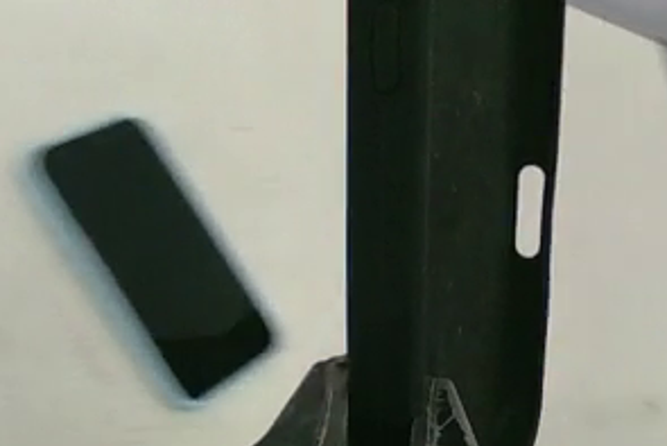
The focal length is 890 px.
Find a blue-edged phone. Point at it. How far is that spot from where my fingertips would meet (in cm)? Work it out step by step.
Where the fingertips would meet: pixel (390, 393), depth ≈ 14.9 cm
Blue-edged phone: pixel (105, 177), depth ≈ 44.7 cm
Forward = object depth - fingertip depth = 44.7 - 14.9 = 29.8 cm
Right of the fingertips ≈ -15.4 cm
Down from the fingertips ≈ -7.4 cm
Distance = √(forward² + right² + down²) = √(29.8² + (-15.4)² + (-7.4)²) = 34.4 cm
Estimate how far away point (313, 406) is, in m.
0.12
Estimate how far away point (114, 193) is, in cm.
44.8
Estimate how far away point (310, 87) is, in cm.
57.4
